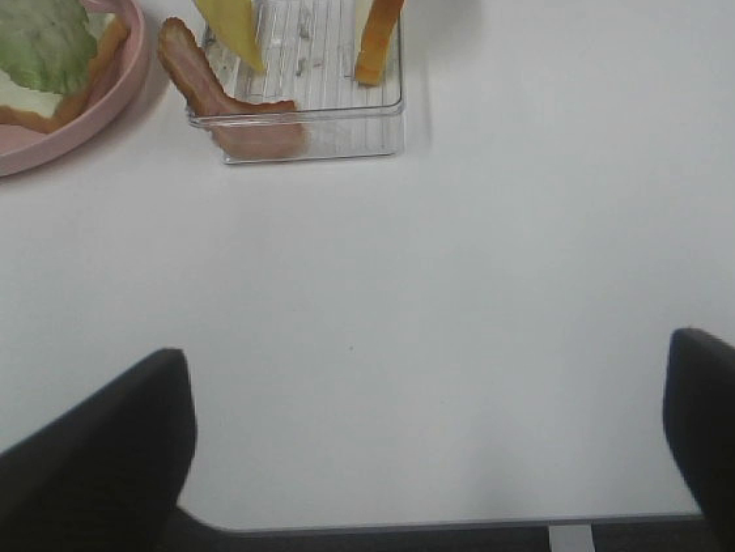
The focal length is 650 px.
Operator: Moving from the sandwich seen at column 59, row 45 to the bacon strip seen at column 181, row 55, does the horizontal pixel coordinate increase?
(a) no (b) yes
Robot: (b)
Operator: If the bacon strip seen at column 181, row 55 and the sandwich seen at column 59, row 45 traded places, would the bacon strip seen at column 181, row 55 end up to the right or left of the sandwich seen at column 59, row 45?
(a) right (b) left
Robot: (b)
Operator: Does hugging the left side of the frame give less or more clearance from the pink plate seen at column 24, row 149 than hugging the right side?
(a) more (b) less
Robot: (b)
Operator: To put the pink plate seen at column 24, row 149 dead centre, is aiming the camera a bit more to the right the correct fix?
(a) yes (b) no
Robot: (b)
